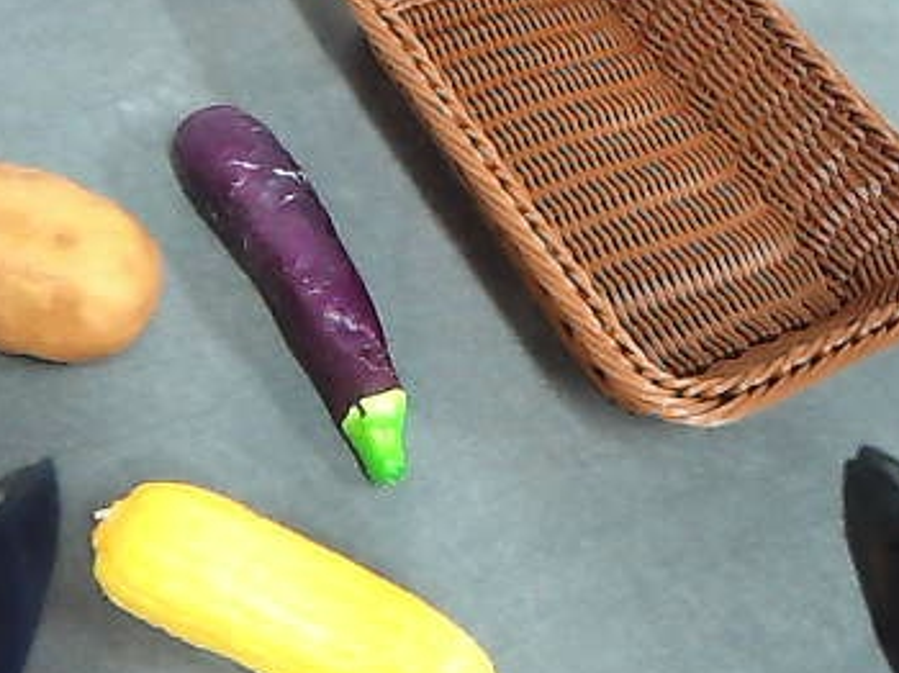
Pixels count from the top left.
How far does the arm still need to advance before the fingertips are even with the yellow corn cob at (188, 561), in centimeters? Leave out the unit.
17.6
